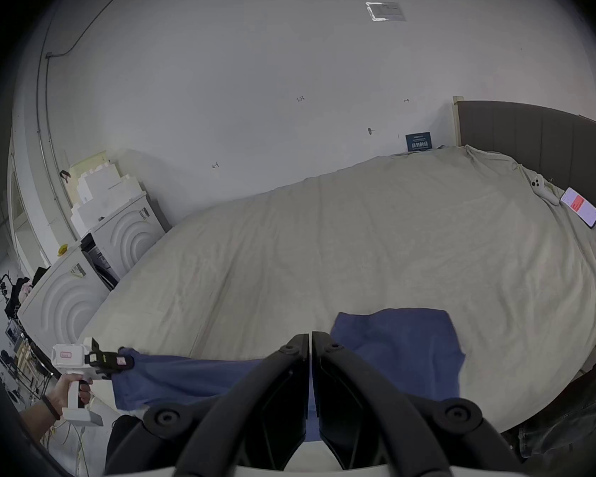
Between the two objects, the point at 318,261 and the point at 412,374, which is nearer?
the point at 412,374

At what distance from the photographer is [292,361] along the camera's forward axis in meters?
0.07

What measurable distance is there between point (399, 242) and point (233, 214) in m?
0.78

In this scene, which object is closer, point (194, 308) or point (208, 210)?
point (194, 308)

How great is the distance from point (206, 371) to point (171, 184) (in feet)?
4.73

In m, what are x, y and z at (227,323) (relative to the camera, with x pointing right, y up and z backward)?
(-0.145, -0.170, -0.371)

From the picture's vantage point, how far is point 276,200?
930 mm

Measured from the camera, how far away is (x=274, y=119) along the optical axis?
3.445ft

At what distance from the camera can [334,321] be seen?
1.007 ft

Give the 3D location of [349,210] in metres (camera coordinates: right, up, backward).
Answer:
(0.158, 0.088, -0.602)

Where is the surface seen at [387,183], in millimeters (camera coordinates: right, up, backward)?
(334, 213, -696)

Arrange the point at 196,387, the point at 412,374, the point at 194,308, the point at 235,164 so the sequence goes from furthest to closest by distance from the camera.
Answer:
the point at 235,164 → the point at 194,308 → the point at 196,387 → the point at 412,374

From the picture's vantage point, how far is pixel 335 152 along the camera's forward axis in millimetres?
1122

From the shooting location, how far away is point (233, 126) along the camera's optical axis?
42.37 inches

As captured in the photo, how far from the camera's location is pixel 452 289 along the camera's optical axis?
0.866ft

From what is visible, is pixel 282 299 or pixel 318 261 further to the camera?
pixel 318 261

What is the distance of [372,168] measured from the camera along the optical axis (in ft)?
2.99

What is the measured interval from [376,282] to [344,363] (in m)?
0.30

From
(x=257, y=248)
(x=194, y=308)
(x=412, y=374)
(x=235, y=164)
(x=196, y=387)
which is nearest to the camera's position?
(x=412, y=374)

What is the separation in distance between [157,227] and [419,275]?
161.3 centimetres

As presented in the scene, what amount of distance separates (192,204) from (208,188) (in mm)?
195

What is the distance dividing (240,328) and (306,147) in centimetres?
105.8

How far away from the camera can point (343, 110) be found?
3.245ft
